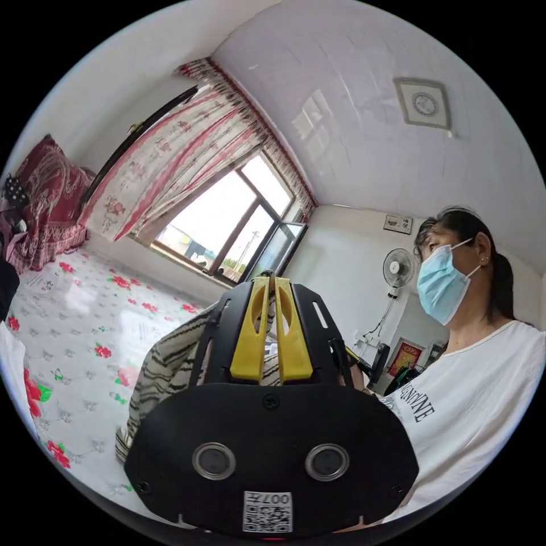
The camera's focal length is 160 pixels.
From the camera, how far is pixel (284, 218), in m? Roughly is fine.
2.9 meters

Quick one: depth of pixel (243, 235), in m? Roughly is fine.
2.5 meters

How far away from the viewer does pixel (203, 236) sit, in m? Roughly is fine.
2.1 meters

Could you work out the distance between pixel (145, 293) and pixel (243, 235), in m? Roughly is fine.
1.7 meters

